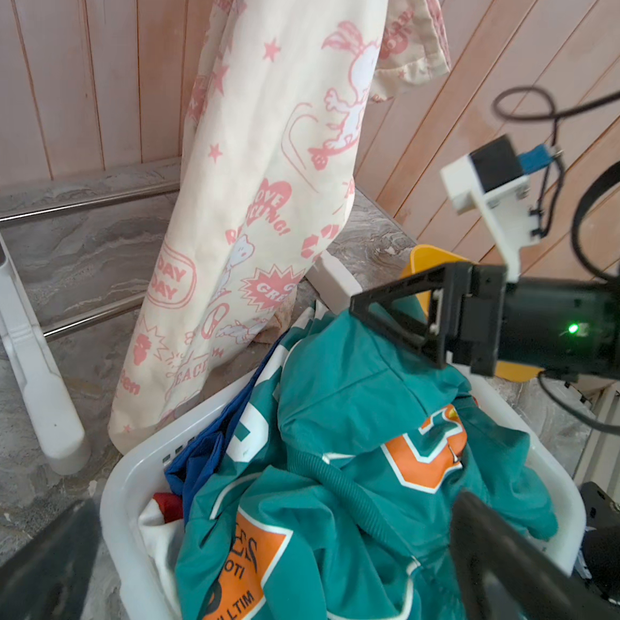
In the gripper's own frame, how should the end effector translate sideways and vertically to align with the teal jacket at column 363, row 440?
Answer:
It's 5.5 cm right and 8.3 cm down in the gripper's frame.
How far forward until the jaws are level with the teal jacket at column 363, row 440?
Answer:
It's 10.2 cm.
